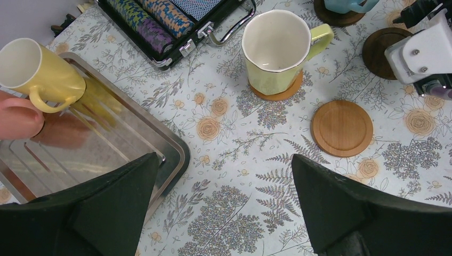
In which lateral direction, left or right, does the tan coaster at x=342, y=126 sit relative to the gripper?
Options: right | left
right
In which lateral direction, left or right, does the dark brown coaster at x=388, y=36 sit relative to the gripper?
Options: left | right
right
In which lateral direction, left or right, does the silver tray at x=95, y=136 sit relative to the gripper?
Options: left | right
left
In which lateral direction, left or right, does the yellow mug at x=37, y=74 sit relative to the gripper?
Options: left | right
left
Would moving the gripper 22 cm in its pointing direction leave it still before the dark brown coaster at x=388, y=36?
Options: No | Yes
Yes
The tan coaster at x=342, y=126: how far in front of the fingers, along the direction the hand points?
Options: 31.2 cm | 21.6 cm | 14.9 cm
14.9 cm
